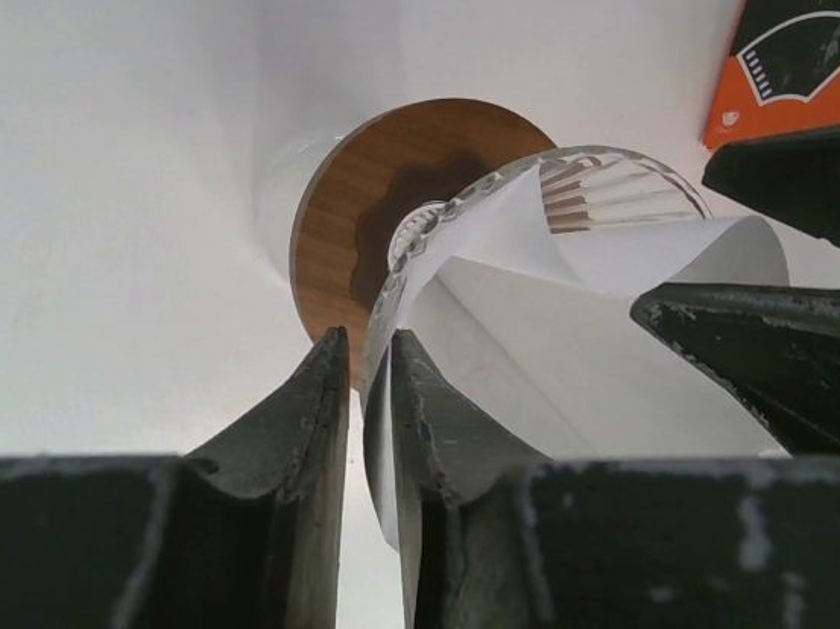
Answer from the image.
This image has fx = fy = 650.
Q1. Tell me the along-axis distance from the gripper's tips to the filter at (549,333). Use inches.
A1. That'd be 0.5 inches.

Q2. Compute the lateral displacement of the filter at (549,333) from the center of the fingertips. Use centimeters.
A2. Should be 4.6 centimeters to the right.

